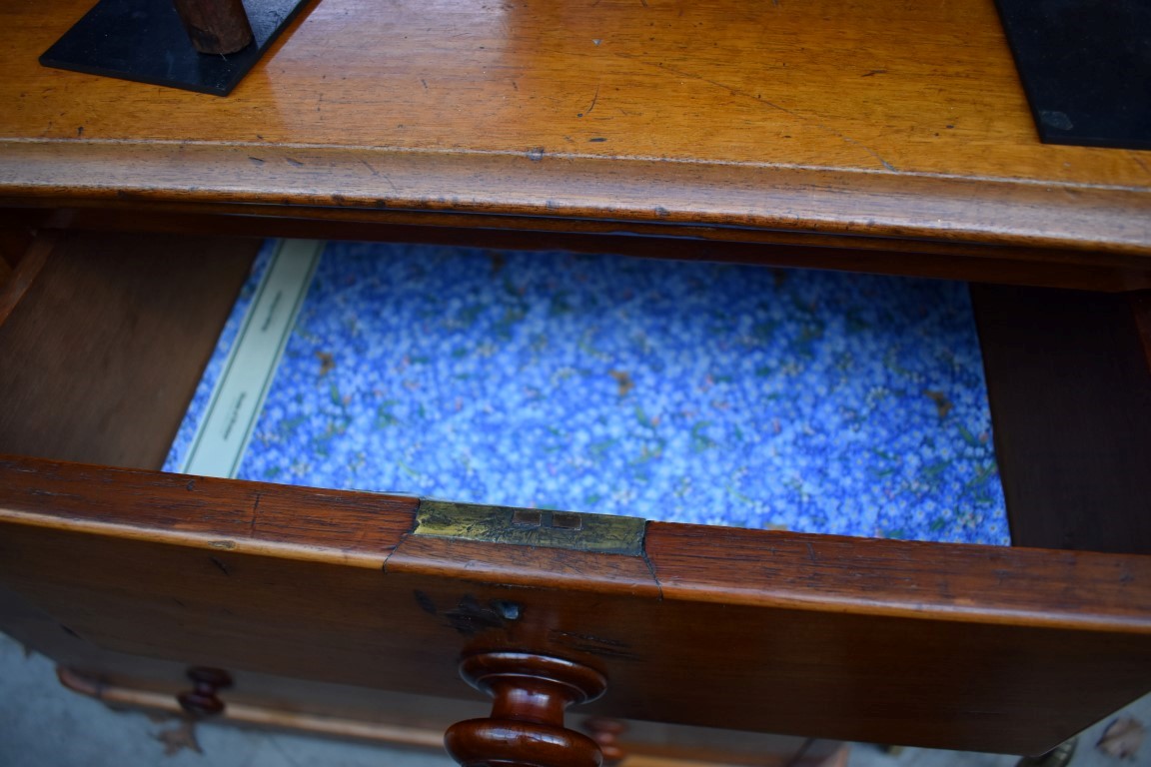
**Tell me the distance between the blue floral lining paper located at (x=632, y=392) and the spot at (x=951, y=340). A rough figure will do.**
0.16 m

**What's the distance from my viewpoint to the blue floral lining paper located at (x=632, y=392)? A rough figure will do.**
0.64 m

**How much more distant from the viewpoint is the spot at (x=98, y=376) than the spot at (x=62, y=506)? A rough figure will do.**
0.15 m

